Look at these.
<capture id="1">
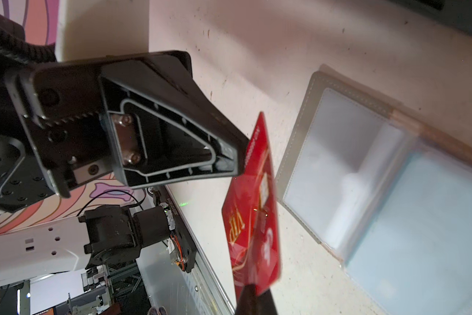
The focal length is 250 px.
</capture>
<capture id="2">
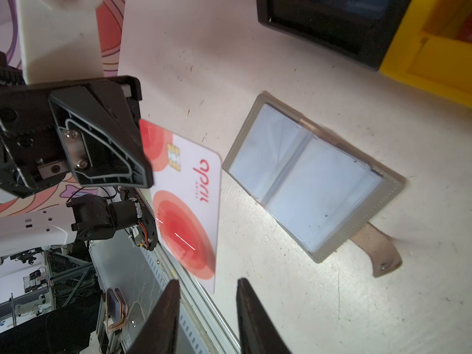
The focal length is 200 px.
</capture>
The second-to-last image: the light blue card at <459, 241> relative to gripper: 94 millimeters to the right, 5 millimeters up, 21 millimeters forward.
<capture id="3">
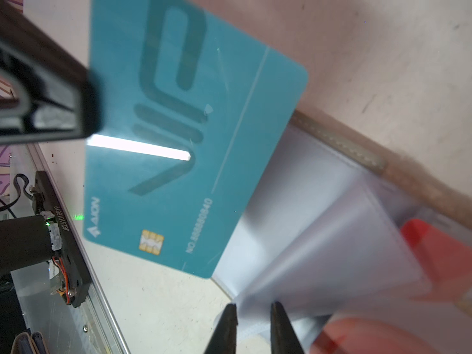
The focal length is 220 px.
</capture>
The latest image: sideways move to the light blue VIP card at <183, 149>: 21 millimeters to the left.
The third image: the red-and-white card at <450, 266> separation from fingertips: 74 millimeters.
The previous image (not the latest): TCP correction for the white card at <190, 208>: 8 millimeters to the left, 30 millimeters up.
